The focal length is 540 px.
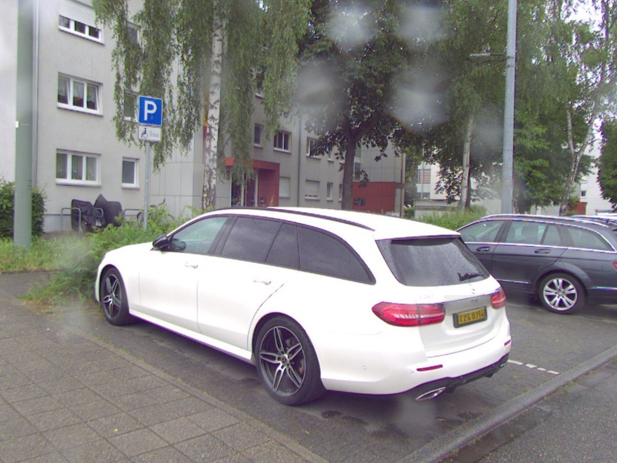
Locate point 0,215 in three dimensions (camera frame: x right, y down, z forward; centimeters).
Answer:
(-747, -38, 1242)

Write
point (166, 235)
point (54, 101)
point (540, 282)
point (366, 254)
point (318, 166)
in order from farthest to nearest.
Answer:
point (318, 166) → point (54, 101) → point (540, 282) → point (166, 235) → point (366, 254)

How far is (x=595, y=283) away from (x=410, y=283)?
16.9 feet

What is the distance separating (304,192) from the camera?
113ft

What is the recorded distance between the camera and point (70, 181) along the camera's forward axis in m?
19.1

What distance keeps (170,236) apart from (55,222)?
14.9 m

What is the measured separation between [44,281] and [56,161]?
12.6 metres

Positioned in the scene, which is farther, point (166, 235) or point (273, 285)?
point (166, 235)

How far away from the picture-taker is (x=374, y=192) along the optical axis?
39901 mm

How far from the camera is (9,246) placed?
9473 millimetres

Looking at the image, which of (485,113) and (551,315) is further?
(485,113)

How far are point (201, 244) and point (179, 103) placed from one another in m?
9.39

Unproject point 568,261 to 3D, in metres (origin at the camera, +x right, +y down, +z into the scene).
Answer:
(3.91, 0.43, 8.74)

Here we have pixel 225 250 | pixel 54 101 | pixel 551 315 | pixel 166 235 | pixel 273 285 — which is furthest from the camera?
pixel 54 101

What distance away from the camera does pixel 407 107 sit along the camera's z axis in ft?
86.9

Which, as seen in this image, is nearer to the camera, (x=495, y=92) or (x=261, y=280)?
(x=261, y=280)

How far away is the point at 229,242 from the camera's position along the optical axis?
4.94 meters

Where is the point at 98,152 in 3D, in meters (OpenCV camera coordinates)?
(-8.08, -2.92, 20.06)

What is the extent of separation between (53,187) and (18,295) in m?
12.4

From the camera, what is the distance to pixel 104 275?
21.1 ft

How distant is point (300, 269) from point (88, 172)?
1809 cm

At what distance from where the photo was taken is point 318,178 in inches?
1417

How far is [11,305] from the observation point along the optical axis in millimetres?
6629
